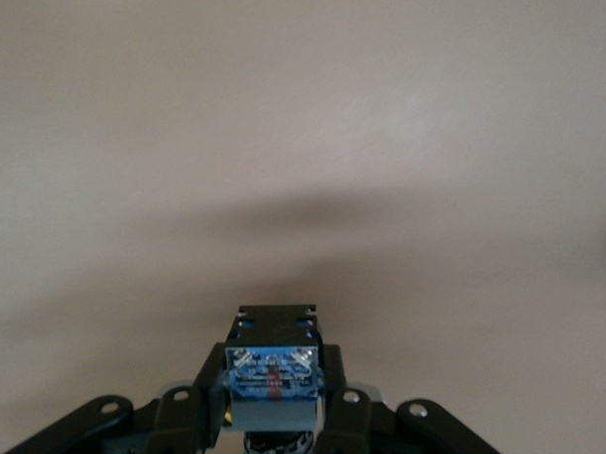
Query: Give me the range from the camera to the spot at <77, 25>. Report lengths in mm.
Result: 312mm
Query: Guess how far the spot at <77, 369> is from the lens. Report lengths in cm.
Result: 36.0cm
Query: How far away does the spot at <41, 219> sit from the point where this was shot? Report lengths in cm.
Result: 34.1cm
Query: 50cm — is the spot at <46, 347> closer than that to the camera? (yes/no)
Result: yes
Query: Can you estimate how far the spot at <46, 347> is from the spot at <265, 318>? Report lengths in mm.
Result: 317mm
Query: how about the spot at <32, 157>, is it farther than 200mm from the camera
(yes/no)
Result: yes
